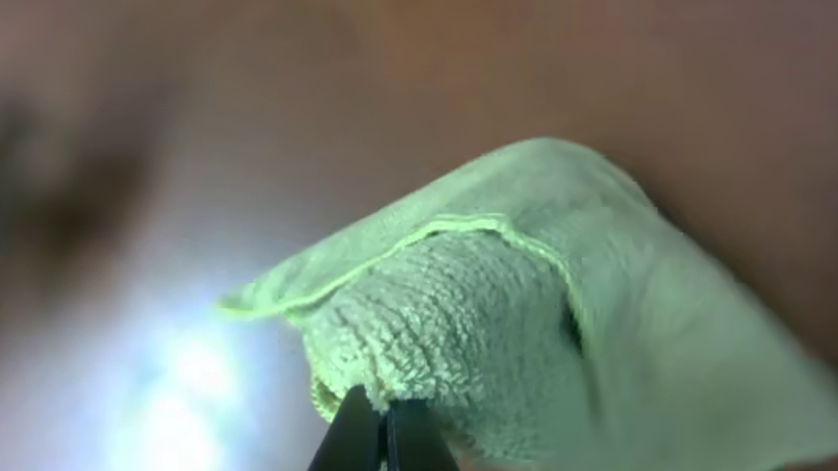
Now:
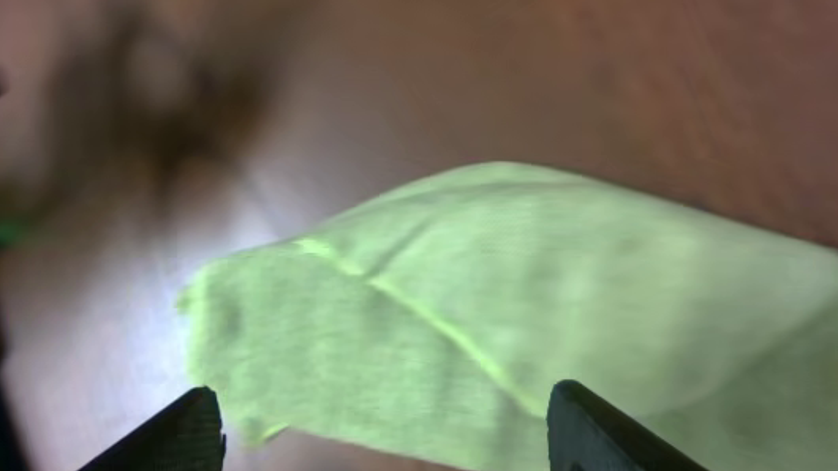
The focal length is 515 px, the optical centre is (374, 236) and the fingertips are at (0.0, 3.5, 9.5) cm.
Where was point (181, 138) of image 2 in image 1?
[65, 221]
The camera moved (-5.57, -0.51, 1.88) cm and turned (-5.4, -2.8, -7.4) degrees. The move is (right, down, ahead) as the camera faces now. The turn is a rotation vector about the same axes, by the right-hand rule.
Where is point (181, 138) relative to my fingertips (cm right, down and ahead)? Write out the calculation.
Same point in image 1: (65, 221)
Lens distortion: small
With the camera's turn undone = (65, 221) rotated by (5.4, 2.8, 7.4) degrees = (103, 136)
Disparity in x = 103 − 181 = -78 px
Pixels from centre = 103 − 374 = -271 px
Depth = (focal length × move right − pixels from centre × move ahead) ÷ disparity = (515 × (-5.57) − (-271) × 1.88) ÷ (-78) = (-2868.55 − (-509.48)) ÷ (-78) = -2359.07 ÷ (-78) = 30.2 cm
Right of the camera = (x − centre x) × depth ÷ focal length = (181 − 374) × 30.2 ÷ 515 = -11.3 cm
Down from the camera = (y − centre y) × depth ÷ focal length = (138 − 236) × 30.2 ÷ 515 = -5.7 cm
From the fingertips = (right, down, depth) − fingertips = (-11.3, -5.7, 30.2) − (0.0, 3.5, 9.5) = (-11.3, -9.2, 20.7) cm
Between the fingers? no
